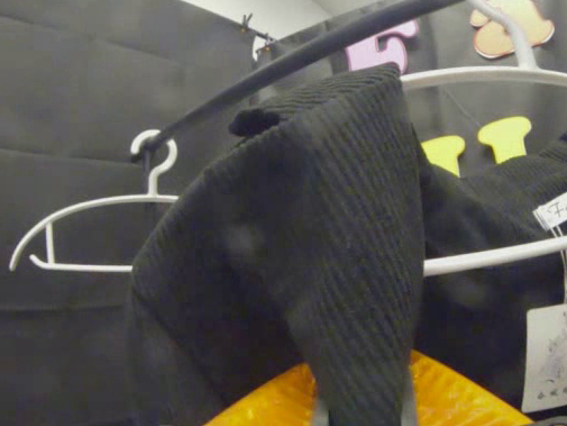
Operator: distance from camera to pixel 338,257? Roughly is fine.
Robot: 4 in
Operator: What's the camera depth reading for pixel 157,43? Roughly is fine.
Robot: 40 in
Operator: I need the actual distance from pixel 157,43 to pixel 78,337, not the on-screen one. Roughly is fine.
Robot: 39 in
Operator: What is the depth separation between pixel 78,337 and pixel 248,37, the farther of the two? Roughly is fine.
Robot: 26 in
Operator: Where along the depth axis is pixel 456,139, counting from the camera? Roughly is fine.
Robot: 30 in
